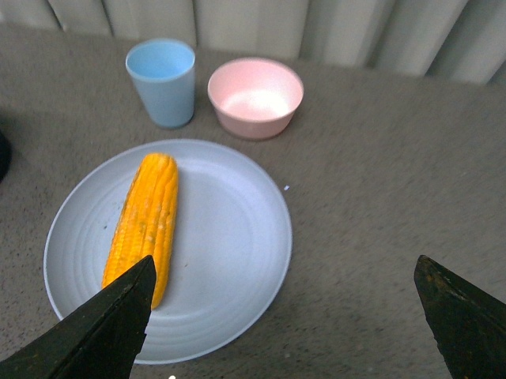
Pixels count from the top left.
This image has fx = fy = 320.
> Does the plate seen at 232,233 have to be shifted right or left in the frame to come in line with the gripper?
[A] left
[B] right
[B]
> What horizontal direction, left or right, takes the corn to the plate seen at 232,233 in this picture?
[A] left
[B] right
[B]
